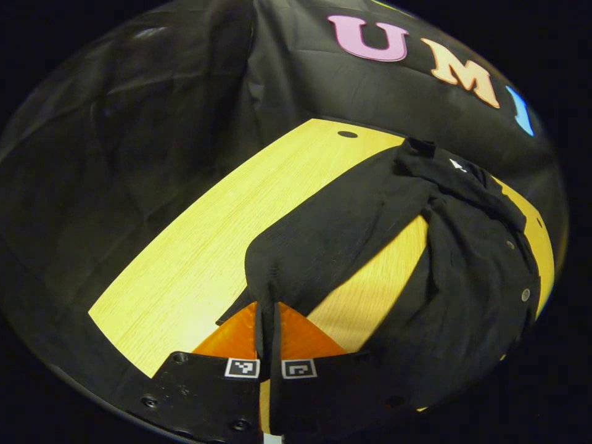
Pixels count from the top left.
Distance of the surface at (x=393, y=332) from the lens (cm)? It's 12.1 centimeters away.
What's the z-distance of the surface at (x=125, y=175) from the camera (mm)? Depth: 269 millimeters.
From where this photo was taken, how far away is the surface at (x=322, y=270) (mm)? Depth: 160 millimeters.
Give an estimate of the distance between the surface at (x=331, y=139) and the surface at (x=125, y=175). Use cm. Roughly 46.2 centimeters in a straight line.
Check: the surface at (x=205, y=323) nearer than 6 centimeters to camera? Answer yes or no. no
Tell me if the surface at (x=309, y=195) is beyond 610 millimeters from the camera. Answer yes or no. no
